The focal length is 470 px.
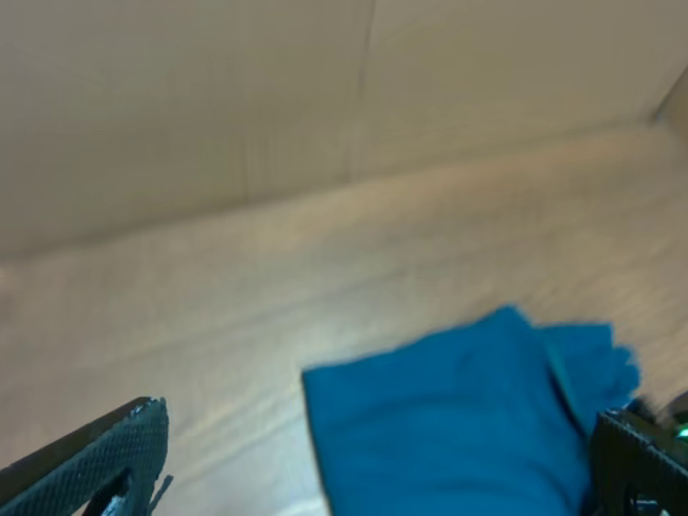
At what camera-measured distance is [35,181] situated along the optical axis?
49.7 cm

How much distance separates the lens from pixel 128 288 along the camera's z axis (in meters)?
0.573

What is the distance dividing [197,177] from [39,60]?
202mm

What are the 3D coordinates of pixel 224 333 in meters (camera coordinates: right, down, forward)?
(-0.138, 0.088, 0.556)

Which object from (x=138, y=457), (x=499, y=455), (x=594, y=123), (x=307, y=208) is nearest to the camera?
(x=138, y=457)

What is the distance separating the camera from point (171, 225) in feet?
2.048

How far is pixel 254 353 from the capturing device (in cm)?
54.7

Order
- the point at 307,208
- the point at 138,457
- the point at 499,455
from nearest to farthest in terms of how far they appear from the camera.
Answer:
the point at 138,457, the point at 499,455, the point at 307,208

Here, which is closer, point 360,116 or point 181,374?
point 181,374

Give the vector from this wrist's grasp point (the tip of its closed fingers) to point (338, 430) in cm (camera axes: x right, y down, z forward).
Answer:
(-1.1, 14.4, 38.7)

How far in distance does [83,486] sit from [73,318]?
543mm

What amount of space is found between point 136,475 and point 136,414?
0.011 metres

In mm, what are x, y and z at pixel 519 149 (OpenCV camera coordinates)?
(302, -186, 776)

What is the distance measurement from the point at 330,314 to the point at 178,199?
238 millimetres

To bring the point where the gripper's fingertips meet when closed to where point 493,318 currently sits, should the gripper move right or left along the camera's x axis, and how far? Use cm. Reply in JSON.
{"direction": "right", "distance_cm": 17.7}

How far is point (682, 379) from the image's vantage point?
1.919 ft

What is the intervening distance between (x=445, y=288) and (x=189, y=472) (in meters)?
0.366

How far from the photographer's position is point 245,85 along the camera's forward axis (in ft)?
1.630

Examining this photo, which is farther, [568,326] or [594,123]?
[594,123]

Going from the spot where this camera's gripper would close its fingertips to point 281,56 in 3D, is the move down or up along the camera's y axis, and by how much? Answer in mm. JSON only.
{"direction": "up", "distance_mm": 240}

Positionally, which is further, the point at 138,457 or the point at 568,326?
the point at 568,326

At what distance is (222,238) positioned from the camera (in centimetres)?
62.2

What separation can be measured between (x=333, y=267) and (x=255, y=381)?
0.576 ft

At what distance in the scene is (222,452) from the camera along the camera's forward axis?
0.490 meters

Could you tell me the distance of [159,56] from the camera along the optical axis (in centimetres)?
43.6

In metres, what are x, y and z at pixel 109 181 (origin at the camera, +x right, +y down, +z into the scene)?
(-0.256, -0.084, 0.534)

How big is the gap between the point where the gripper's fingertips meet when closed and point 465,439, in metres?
0.428
